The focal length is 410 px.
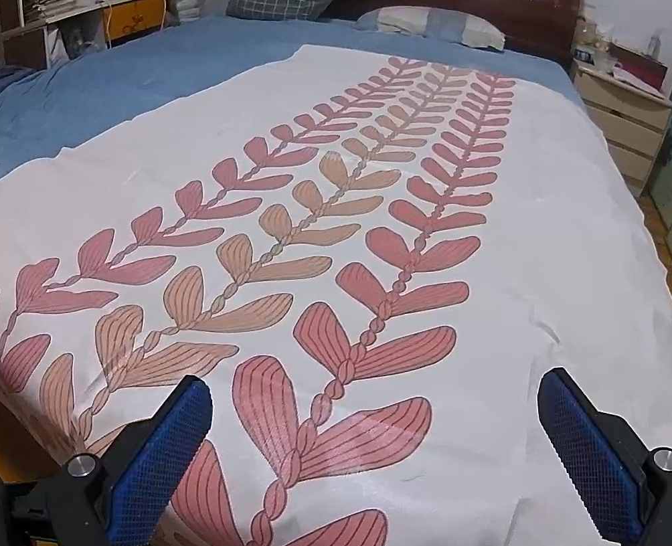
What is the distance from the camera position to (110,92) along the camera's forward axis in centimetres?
74.7

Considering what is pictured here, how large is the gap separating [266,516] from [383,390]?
0.088 m

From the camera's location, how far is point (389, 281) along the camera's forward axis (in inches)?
11.97

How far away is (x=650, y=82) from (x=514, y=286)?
179.4 cm

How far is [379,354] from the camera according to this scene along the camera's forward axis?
232 mm

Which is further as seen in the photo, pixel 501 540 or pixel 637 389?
pixel 637 389

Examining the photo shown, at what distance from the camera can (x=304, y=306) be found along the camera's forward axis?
27.5 centimetres

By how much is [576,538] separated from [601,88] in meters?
1.744

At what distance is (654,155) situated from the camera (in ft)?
4.398

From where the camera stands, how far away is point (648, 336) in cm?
26.6

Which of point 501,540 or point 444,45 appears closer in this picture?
point 501,540

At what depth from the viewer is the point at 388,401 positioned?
0.199 metres

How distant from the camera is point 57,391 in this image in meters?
0.189

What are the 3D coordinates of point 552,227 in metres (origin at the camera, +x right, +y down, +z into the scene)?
(0.225, -0.049, 0.388)

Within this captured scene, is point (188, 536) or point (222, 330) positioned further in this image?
point (222, 330)

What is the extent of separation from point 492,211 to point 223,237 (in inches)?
10.72

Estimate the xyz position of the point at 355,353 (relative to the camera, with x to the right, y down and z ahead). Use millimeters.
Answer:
(11, 46, 232)

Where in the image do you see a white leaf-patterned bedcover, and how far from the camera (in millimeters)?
[305,254], 338 millimeters
